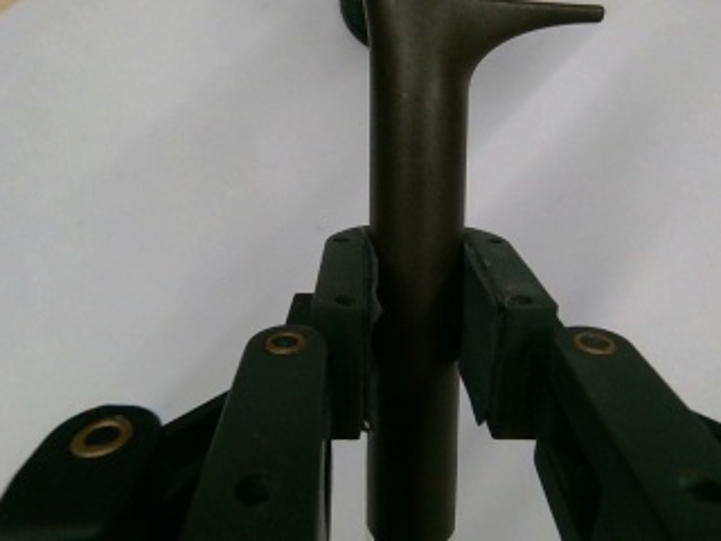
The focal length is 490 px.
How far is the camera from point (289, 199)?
0.767ft

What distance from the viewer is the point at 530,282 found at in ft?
0.270

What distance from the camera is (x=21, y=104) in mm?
264

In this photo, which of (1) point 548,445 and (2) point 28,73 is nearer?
(1) point 548,445

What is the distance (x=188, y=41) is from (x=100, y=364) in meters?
0.176

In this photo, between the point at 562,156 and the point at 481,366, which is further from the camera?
the point at 562,156

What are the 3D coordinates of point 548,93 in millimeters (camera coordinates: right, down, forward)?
(95, -89, 242)

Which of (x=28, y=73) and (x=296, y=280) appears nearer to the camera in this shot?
(x=296, y=280)

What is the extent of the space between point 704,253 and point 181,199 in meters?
0.242

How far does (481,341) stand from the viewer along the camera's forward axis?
84 mm

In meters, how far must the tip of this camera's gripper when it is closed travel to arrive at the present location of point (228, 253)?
0.139

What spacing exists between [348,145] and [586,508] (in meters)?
0.204

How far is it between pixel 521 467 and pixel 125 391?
0.166m

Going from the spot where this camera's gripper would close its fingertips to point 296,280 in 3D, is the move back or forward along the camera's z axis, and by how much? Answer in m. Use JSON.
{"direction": "forward", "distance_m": 0.109}

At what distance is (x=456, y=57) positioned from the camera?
8.6cm

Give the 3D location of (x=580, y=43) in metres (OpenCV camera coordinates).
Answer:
(0.116, -0.119, 0.250)

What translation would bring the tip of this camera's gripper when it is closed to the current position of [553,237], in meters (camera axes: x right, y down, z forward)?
(0.072, -0.017, 0.106)

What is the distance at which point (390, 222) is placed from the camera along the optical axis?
0.296 ft

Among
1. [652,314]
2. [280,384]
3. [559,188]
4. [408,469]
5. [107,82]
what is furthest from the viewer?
[107,82]

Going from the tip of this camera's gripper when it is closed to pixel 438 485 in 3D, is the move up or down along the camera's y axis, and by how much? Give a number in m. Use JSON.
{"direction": "down", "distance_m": 0.040}

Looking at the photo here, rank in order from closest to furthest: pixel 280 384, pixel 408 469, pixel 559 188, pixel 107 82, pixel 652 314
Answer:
pixel 280 384
pixel 408 469
pixel 652 314
pixel 559 188
pixel 107 82

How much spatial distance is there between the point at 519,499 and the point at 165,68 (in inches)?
10.58

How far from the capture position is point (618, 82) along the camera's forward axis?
9.49 inches

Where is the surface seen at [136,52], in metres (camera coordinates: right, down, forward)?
(-0.122, -0.119, 0.271)

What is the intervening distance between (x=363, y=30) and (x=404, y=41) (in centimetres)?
19.0

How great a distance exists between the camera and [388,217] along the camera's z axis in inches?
3.54

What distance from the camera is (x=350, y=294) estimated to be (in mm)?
80
